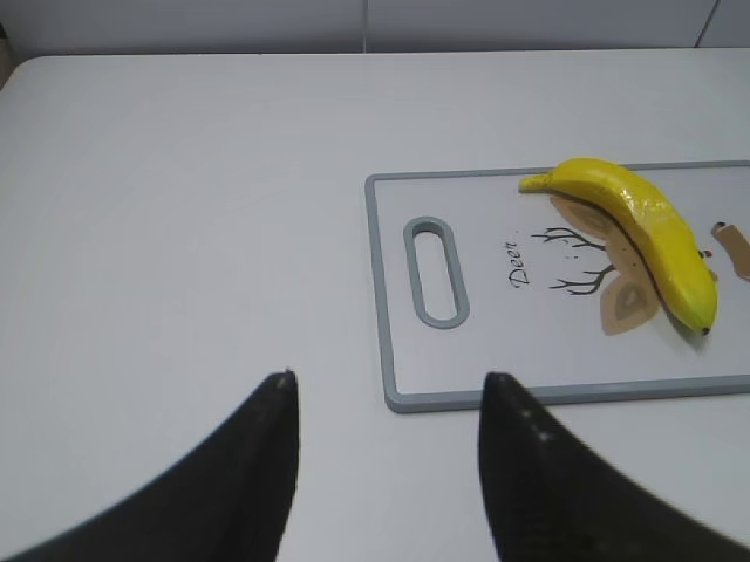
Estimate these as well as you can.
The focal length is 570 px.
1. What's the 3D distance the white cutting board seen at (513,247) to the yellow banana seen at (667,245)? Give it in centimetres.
From the white cutting board seen at (513,247) to the yellow banana seen at (667,245) it is 11.0 cm.
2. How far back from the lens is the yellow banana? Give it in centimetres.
The range from the camera to the yellow banana is 42.6 cm.
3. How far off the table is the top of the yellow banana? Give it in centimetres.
The top of the yellow banana is 3.7 cm above the table.
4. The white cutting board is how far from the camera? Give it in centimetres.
The depth of the white cutting board is 46.4 cm.
